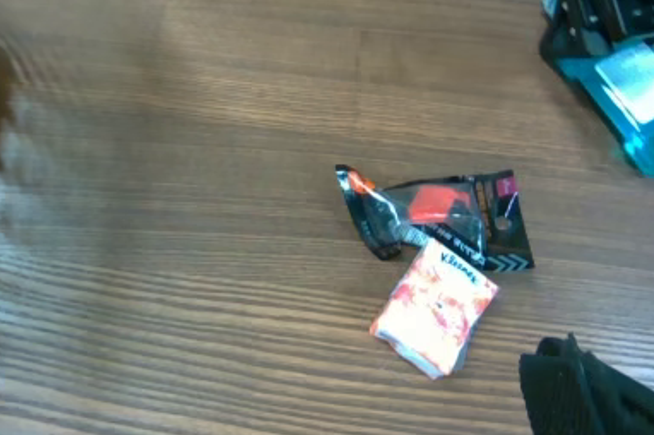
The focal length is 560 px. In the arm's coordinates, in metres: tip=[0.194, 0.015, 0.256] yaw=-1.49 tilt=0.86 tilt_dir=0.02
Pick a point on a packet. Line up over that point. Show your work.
Packet: pixel (459, 211)
Spot straight below the gripper: (220, 398)
Error right in the picture ≈ 0.161 m
Error up in the picture ≈ 0.121 m
Picture right, in the arm's axes = (cos(yaw), sin(yaw)) = (cos(-1.49), sin(-1.49)) = (0.081, -0.997)
Picture up, in the arm's axes = (-sin(yaw), cos(yaw)) = (0.997, 0.081)
Move = error right · picture right + error up · picture up = 0.161 · (0.081, -0.997) + 0.121 · (0.997, 0.081) = (0.134, -0.151) m
New position = tip + move = (0.194, 0.015) + (0.134, -0.151) = (0.328, -0.136) m
Length of the move = √(0.134² + (-0.151)²) = 0.202 m
Lined up before moving (within 0.02 m)? 0.202 ≥ 0.02, so no
